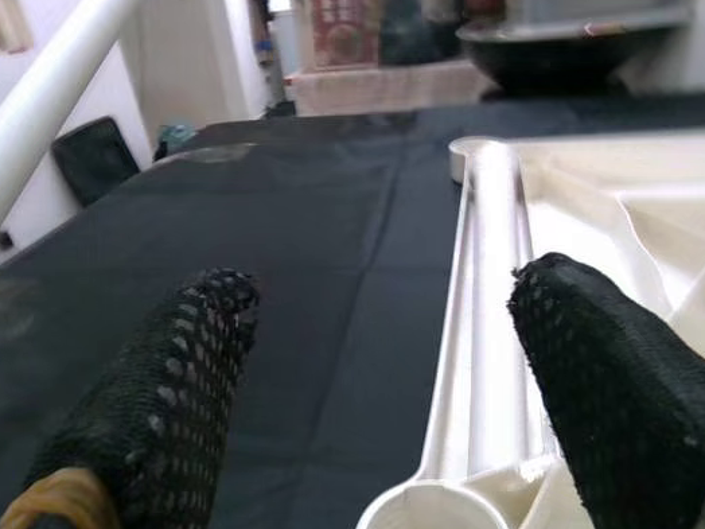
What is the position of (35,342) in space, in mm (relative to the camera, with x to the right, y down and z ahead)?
(-238, 59, 397)

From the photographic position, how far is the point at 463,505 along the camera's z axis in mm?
192

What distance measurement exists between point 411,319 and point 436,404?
0.335 ft

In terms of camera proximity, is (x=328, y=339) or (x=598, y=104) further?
(x=598, y=104)

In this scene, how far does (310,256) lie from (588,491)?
40.7cm

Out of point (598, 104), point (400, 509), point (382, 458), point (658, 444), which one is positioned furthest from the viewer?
point (598, 104)

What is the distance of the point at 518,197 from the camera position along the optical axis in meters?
0.454

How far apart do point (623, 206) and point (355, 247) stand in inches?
8.76

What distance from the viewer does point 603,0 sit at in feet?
2.974

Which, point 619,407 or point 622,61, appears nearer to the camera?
point 619,407

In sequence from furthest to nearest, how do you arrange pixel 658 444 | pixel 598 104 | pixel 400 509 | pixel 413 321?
pixel 598 104 > pixel 413 321 > pixel 400 509 > pixel 658 444

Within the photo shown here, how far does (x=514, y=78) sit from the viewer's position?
1023 millimetres

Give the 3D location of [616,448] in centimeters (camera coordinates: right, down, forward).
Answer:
(3.3, 2.3, 6.8)

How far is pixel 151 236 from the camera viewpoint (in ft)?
1.810

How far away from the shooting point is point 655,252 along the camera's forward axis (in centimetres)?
38.8

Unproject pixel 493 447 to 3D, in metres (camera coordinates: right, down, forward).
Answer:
(0.060, 0.078, 0.230)

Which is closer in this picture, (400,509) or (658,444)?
(658,444)

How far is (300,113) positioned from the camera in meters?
1.408

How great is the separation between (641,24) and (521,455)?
36.15 inches

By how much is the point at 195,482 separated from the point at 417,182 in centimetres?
55.7

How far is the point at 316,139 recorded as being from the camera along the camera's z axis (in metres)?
0.820

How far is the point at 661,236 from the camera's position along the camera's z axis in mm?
401

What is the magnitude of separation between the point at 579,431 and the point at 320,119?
0.885m
